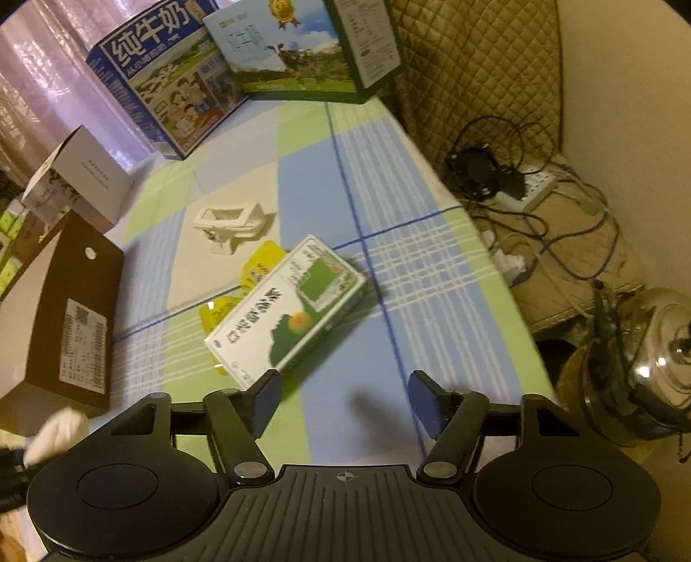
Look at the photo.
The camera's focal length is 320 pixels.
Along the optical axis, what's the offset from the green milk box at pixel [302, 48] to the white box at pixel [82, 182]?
5.4 cm.

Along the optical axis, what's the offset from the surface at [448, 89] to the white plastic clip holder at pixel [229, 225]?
-19.9 cm.

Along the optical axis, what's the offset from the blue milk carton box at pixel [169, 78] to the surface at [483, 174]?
23.4 cm.

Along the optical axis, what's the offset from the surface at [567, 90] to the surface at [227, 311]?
-20.5 cm.

